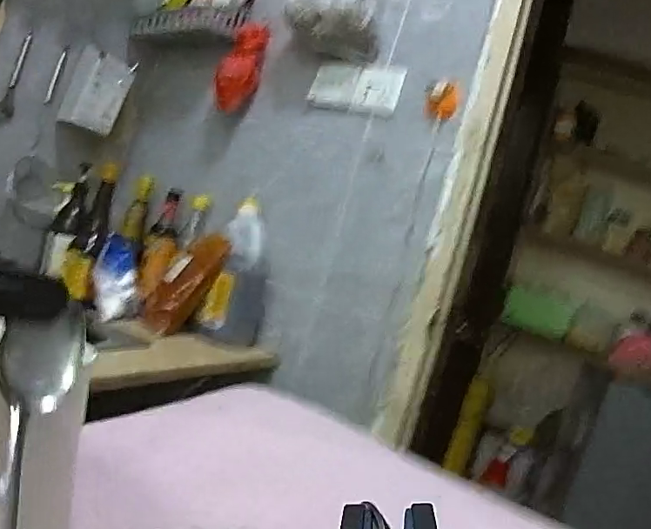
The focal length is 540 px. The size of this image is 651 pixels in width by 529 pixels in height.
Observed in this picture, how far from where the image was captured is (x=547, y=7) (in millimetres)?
1587

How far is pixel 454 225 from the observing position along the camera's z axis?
2.843 feet

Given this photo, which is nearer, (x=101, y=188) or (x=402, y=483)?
(x=402, y=483)

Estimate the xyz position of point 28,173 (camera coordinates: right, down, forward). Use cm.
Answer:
(-59.6, -21.1, 95.6)

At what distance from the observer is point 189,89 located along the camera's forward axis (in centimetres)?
111.9

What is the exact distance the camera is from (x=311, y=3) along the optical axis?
0.899 m

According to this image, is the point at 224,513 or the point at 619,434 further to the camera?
the point at 619,434

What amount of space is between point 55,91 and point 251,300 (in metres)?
0.614

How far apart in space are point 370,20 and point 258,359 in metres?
0.629

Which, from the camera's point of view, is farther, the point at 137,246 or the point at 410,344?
the point at 137,246

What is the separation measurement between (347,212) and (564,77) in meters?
1.647

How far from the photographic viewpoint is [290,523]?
35.5cm

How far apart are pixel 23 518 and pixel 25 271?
0.402 ft

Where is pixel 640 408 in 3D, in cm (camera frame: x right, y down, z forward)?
(68.0, 28.6, 98.1)

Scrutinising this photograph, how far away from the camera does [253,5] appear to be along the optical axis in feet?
3.535

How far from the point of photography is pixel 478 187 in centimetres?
88.1

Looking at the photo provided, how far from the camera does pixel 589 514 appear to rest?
0.996 metres
